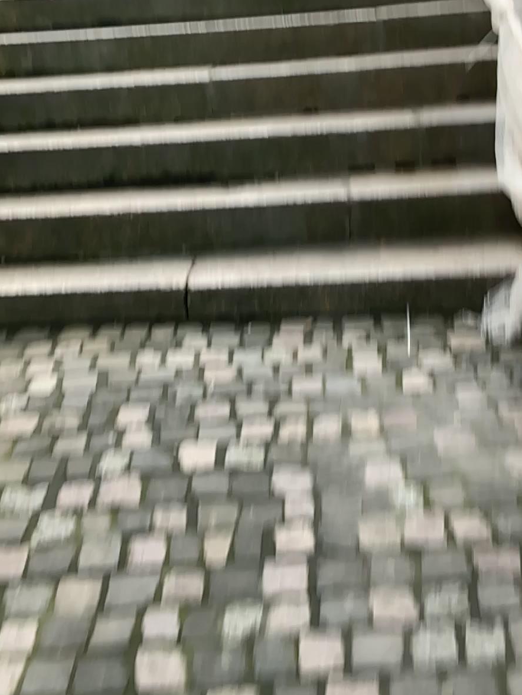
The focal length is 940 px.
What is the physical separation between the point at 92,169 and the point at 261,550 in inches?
75.3

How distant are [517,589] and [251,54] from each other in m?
2.70

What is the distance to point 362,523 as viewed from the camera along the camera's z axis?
203cm

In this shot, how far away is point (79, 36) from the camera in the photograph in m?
4.04

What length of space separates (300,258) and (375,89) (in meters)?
0.98

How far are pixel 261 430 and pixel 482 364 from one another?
656 mm

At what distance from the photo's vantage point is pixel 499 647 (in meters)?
1.71

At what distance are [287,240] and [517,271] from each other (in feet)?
2.54

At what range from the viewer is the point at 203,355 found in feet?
8.94

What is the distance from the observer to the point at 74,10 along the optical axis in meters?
4.17

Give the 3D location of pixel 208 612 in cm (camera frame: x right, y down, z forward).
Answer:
(-10, 51, 185)

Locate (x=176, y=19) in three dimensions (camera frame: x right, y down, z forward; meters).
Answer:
(-0.37, -1.45, 4.10)

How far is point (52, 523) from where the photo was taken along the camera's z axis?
2116 millimetres

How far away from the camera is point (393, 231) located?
10.3 feet

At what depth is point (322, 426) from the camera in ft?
7.76

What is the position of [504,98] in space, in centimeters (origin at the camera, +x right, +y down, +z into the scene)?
(87, -89, 331)

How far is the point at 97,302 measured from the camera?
119 inches
